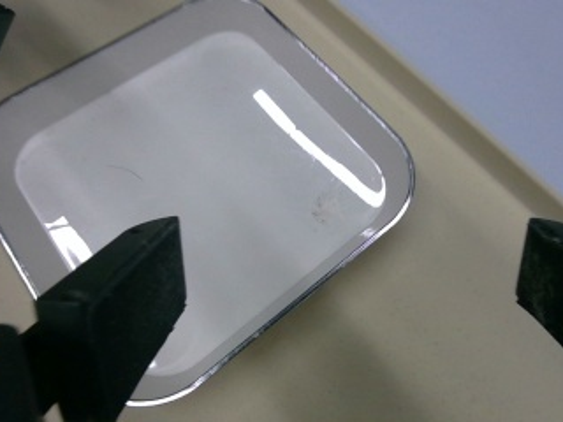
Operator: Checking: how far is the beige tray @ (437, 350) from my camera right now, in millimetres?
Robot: 147 mm
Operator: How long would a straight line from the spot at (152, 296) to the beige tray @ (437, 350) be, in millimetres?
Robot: 117 mm
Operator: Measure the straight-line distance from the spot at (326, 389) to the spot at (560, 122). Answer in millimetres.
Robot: 172 mm
